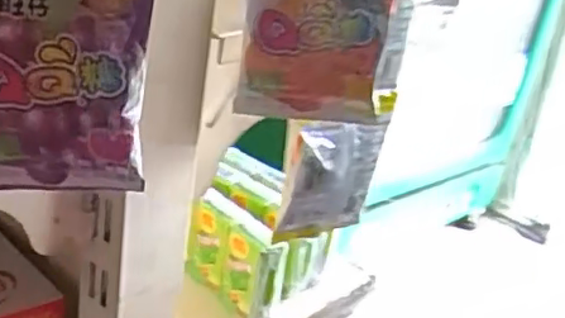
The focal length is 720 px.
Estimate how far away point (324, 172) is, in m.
0.54
